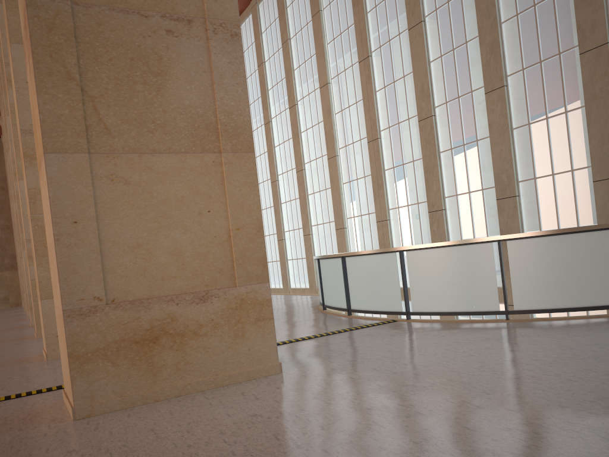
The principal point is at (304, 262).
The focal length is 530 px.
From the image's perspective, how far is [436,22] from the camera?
19039 mm

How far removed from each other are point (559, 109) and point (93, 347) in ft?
46.7

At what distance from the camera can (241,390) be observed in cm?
749

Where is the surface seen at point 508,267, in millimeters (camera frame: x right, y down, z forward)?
(6672, 146, 17237)

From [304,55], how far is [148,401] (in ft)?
77.3

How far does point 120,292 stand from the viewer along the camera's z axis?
23.9ft

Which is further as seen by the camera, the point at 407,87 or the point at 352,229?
the point at 352,229

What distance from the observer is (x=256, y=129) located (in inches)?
1300

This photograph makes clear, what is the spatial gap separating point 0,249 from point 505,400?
58.1 meters

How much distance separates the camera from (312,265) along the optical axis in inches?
1119

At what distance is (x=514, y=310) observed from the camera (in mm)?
10786

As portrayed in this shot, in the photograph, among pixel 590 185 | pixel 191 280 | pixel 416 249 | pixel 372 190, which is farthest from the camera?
pixel 372 190

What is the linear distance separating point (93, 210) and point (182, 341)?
2211mm

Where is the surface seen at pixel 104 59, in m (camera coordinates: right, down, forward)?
(-2.78, -2.83, 7.33)

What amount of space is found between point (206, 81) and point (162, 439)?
5.23 metres

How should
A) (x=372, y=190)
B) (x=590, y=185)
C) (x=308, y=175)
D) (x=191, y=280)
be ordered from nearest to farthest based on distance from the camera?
(x=191, y=280)
(x=590, y=185)
(x=372, y=190)
(x=308, y=175)

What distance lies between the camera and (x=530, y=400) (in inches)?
220

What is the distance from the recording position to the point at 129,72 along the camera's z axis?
7.48m

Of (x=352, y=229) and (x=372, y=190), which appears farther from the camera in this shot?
(x=352, y=229)

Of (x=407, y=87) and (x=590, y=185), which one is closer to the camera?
(x=590, y=185)

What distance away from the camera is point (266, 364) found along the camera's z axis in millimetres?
8271

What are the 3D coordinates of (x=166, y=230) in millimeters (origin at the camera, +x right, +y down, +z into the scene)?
(-2006, -470, 7637)

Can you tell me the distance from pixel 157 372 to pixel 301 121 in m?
22.7
